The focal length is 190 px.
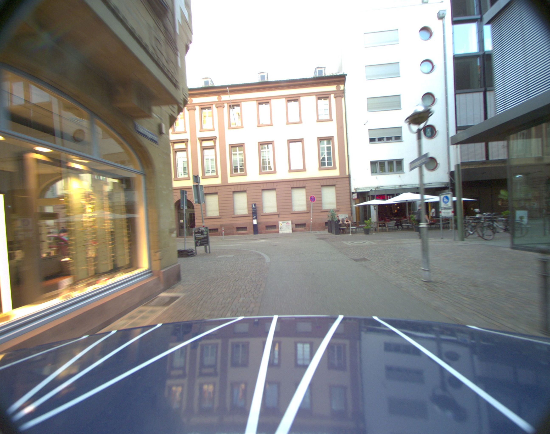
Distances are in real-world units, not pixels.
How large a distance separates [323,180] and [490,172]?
1442 cm

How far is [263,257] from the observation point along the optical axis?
802cm

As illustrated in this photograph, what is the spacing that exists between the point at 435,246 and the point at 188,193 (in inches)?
719

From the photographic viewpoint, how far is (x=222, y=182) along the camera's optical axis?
58.5 feet

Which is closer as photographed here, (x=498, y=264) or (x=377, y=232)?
(x=498, y=264)

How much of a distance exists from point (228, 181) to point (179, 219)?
244 inches

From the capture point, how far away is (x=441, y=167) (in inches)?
667

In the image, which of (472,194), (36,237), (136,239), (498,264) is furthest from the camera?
(472,194)

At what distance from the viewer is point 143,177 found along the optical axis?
3.89 meters

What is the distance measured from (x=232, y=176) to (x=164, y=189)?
1371cm

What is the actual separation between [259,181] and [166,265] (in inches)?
556

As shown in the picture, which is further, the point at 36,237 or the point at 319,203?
the point at 319,203

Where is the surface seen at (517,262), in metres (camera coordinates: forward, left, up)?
(5.30, -6.61, -1.20)

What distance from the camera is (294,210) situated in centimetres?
1786

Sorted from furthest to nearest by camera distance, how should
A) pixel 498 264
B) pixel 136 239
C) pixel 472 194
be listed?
pixel 472 194, pixel 498 264, pixel 136 239

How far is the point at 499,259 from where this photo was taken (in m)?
5.68

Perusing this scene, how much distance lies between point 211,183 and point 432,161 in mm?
20208

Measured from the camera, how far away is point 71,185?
3142mm

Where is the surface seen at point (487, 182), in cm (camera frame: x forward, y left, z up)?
(1718, -1877, 327)

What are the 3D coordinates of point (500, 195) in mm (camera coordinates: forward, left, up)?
(16946, -19680, 2107)

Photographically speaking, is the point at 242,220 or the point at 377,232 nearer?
the point at 377,232

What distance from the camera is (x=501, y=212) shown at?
54.8 ft

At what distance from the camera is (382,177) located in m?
17.2
